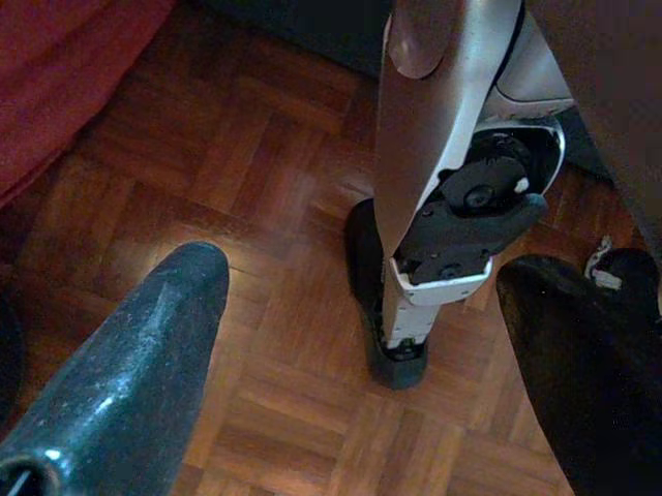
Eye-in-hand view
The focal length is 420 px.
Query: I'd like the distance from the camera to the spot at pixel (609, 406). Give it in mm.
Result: 65
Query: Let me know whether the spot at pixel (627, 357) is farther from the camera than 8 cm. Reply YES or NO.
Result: NO
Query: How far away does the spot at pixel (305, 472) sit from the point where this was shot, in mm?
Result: 492
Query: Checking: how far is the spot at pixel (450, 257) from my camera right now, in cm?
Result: 24.4
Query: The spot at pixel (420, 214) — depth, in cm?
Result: 20.1
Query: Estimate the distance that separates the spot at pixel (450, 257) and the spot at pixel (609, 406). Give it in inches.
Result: 7.2
